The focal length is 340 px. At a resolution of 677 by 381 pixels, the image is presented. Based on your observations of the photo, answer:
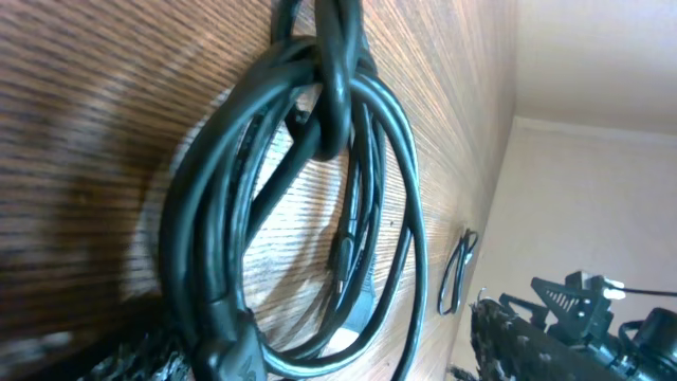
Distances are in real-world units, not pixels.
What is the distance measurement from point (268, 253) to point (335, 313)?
0.186ft

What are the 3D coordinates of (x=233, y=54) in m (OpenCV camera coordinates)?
(-0.028, -0.036, 0.091)

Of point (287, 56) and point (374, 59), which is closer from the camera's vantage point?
point (287, 56)

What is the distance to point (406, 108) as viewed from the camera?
209 millimetres

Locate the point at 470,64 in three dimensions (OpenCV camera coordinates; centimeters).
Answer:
(12.7, -12.4, 33.1)

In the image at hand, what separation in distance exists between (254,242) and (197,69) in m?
0.057

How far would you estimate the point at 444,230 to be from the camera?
0.415 m

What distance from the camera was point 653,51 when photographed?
1.904 ft

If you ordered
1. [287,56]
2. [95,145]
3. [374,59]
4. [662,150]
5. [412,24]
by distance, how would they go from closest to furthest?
[95,145], [287,56], [374,59], [412,24], [662,150]

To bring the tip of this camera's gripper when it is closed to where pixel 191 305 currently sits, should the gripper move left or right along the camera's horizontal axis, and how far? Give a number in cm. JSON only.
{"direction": "left", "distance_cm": 3.0}

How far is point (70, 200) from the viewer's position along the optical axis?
0.066 meters

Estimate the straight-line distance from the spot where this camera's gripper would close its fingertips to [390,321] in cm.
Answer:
21.8

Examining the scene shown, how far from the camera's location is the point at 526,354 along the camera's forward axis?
7.1 centimetres

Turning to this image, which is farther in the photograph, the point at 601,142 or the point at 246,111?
the point at 601,142

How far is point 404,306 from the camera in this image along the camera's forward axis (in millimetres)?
323

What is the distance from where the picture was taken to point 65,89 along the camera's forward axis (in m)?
0.061

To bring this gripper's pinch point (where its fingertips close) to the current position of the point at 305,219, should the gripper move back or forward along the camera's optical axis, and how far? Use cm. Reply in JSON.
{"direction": "forward", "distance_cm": 4.5}

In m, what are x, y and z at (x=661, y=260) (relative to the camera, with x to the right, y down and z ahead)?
(0.741, 0.159, 0.782)

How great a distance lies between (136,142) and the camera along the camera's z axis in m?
0.074

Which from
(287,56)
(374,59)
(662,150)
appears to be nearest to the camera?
(287,56)

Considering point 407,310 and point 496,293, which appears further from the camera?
point 496,293

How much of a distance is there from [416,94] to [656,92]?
2.489 ft

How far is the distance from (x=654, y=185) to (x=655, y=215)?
71mm

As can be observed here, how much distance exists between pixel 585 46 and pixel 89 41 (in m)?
0.765

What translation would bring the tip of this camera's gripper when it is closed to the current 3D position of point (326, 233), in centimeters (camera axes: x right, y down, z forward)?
(-0.5, -1.5, 6.3)

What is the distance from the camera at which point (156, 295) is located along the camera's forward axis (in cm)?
8.7

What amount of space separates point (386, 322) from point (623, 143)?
90.7 cm
